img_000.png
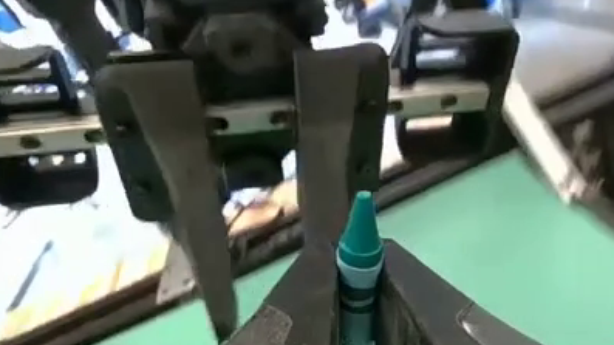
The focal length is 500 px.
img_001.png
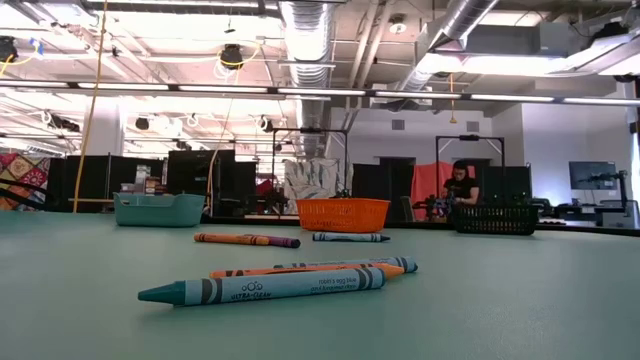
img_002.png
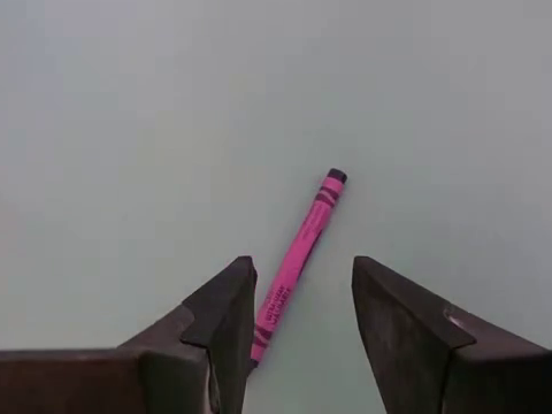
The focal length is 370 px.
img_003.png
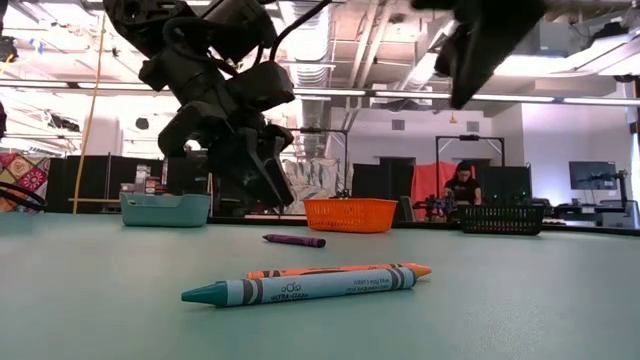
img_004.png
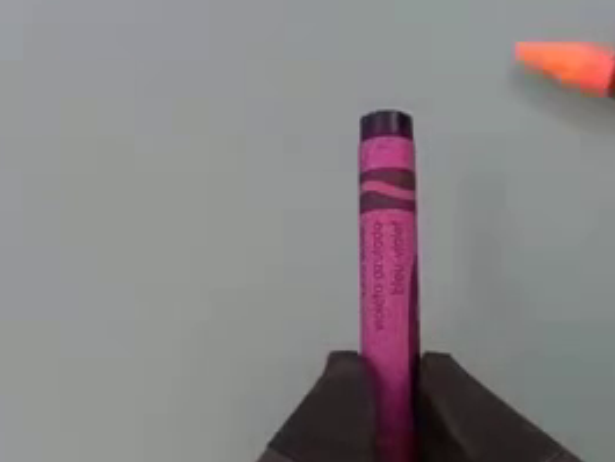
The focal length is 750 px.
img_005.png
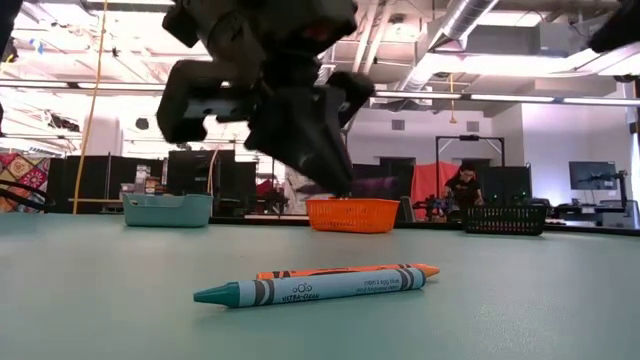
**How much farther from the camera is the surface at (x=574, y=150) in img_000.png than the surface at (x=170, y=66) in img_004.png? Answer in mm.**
352 millimetres

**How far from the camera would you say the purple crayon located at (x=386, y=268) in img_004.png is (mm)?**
approx. 117 millimetres

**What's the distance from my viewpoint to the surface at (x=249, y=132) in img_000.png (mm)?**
approx. 189 millimetres

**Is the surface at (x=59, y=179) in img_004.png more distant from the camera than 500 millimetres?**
no

